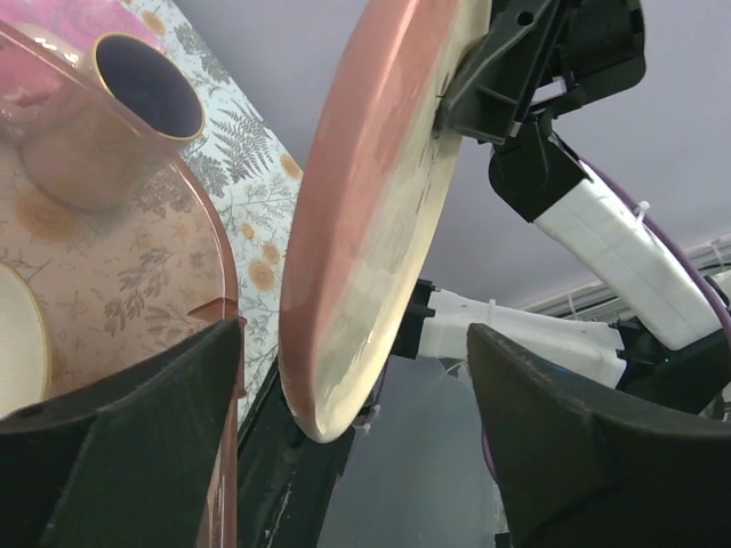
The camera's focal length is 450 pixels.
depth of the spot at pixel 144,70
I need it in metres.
0.330 meters
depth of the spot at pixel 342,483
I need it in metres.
0.486 meters
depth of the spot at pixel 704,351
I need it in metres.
0.374 meters
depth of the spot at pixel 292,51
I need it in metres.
0.626 meters
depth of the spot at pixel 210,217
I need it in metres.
0.250 meters
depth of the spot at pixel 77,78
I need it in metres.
0.213 meters
